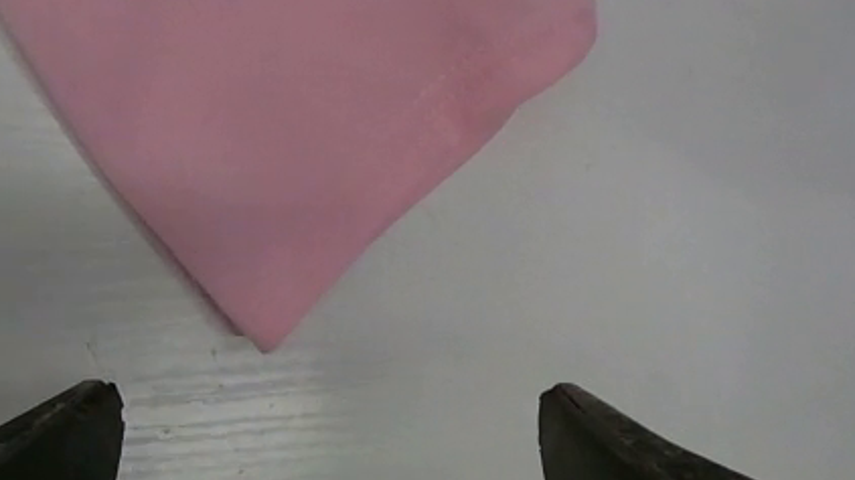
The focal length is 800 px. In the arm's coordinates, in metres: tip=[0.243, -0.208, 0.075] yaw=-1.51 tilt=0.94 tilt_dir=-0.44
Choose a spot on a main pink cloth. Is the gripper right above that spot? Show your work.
Main pink cloth: pixel (282, 17)
Where the gripper would land: (200, 355)
Error right in the image ≈ 0.022 m
Error up in the image ≈ 0.086 m
Image right, in the arm's axes = (cos(yaw), sin(yaw)) = (cos(-1.51), sin(-1.51)) = (0.061, -0.998)
Image up, in the arm's axes = (-sin(yaw), cos(yaw)) = (0.998, 0.061)
Move = error right × image right + error up × image up = 0.022 × (0.061, -0.998) + 0.086 × (0.998, 0.061) = (0.087, -0.017) m
Target = tip + move = (0.243, -0.208) + (0.087, -0.017) = (0.330, -0.225) m
Distance to move = √(0.087² + (-0.017)²) = 0.089 m
Lined up (within 0.02 m)? 0.089 ≥ 0.02, so no
